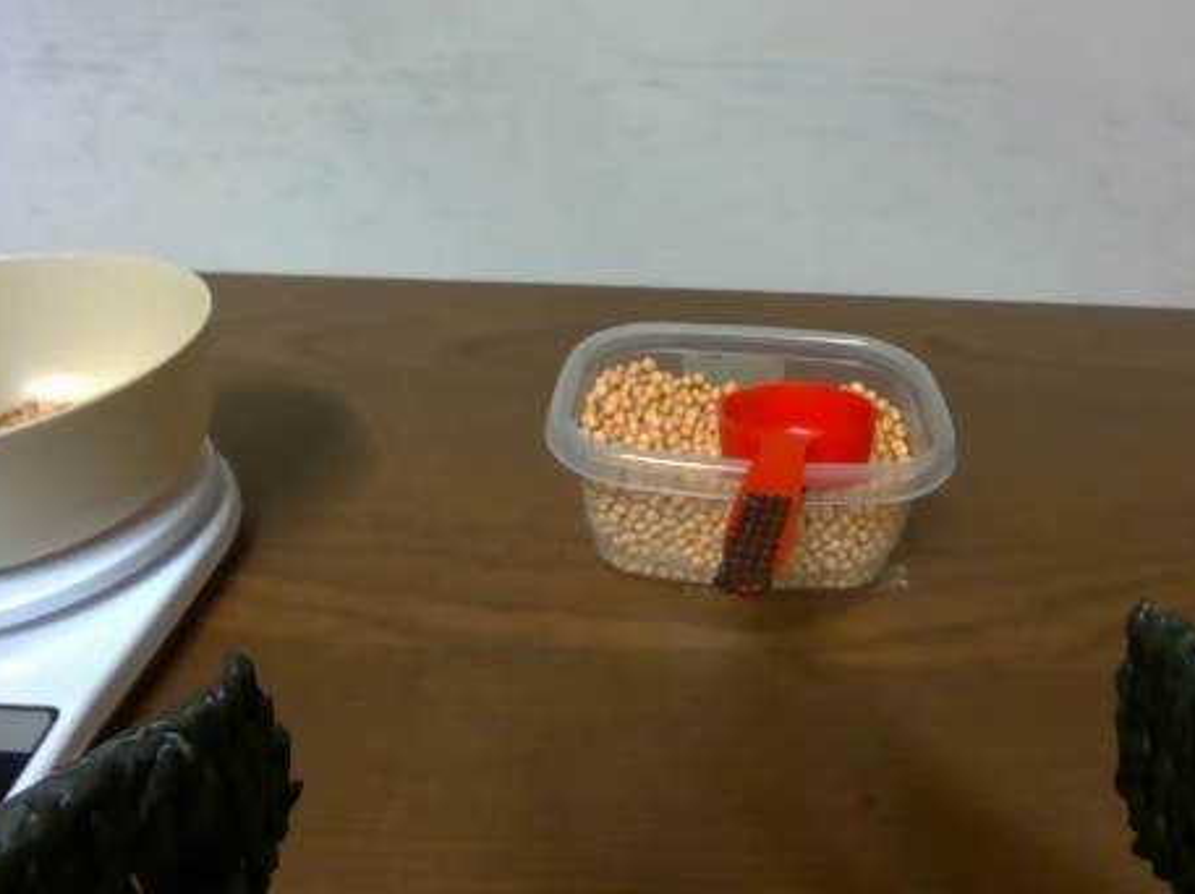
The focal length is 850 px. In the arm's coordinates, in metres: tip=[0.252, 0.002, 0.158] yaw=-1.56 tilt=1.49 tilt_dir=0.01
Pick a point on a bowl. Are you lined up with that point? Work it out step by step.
Bowl: pixel (71, 330)
Where the gripper would land if it went straight down: below the picture
Offset right in the picture ≈ -0.267 m
Offset up in the picture ≈ 0.280 m
Picture right, in the arm's axes = (cos(yaw), sin(yaw)) = (cos(-1.56), sin(-1.56)) = (0.011, -1.000)
Picture up, in the arm's axes = (-sin(yaw), cos(yaw)) = (1.000, 0.011)
Move = offset right × picture right + offset up × picture up = -0.267 × (0.011, -1.000) + 0.280 × (1.000, 0.011) = (0.277, 0.270) m
New position = tip + move = (0.252, 0.002) + (0.277, 0.270) = (0.529, 0.272) m
Distance to move = √(0.277² + 0.270²) = 0.387 m
Lined up (within 0.02 m)? 0.387 ≥ 0.02, so no
